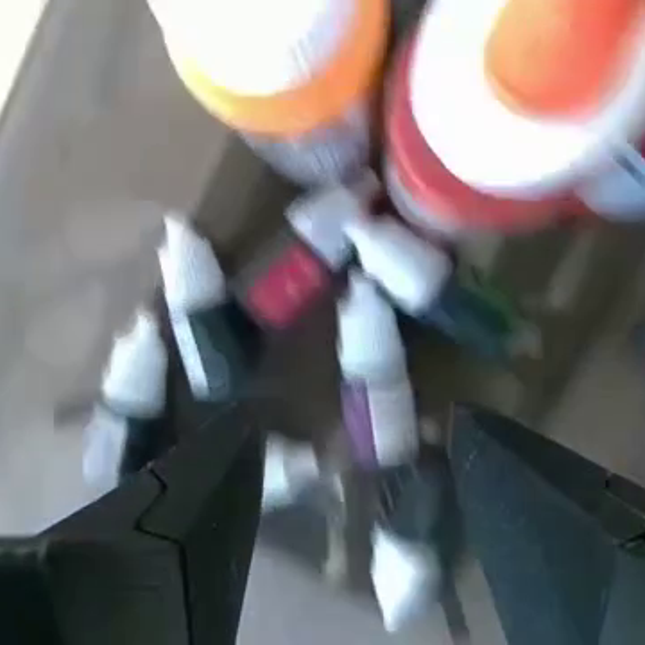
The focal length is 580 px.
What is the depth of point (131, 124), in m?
0.171
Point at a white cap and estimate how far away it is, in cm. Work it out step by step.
Pixel: (405, 262)
Edge pixels: (362, 221), (436, 294)
Size in pixels = √((436 - 362)² + (294 - 221)²) = 104 px
Actual size ≈ 2.6 cm
Distance = focal length · actual size / size in pixels = 580 · 2.6 / 104 = 14.5 cm
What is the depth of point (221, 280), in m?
0.164
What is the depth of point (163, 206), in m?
0.172
